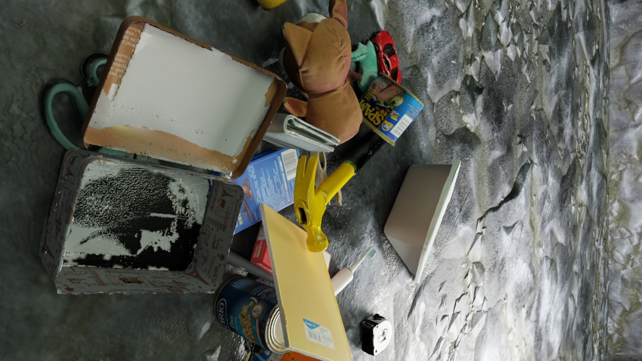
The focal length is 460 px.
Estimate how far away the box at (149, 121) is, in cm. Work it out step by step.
Edge pixels: (137, 15), (137, 292)
Actual span ≈ 28.7 cm
Span in pixels = 292 - 15 = 277 px
Distance from the camera = focal length * actual span / span in pixels = 460 * 28.7 / 277 = 47.7 cm
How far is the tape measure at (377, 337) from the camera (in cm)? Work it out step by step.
Edge pixels: (375, 313), (375, 355)
Actual span ≈ 8.1 cm
Span in pixels = 355 - 313 = 42 px
Distance from the camera = focal length * actual span / span in pixels = 460 * 8.1 / 42 = 88.7 cm
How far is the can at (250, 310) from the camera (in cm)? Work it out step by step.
Edge pixels: (214, 313), (288, 350)
Actual span ≈ 11.1 cm
Span in pixels = sqrt((288 - 214)^2 + (350 - 313)^2) = 83 px
Distance from the camera = focal length * actual span / span in pixels = 460 * 11.1 / 83 = 61.5 cm
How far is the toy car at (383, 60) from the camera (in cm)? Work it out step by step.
Edge pixels: (384, 30), (395, 81)
Actual span ≈ 9.5 cm
Span in pixels = sqrt((395 - 384)^2 + (81 - 30)^2) = 52 px
Distance from the camera = focal length * actual span / span in pixels = 460 * 9.5 / 52 = 84.0 cm
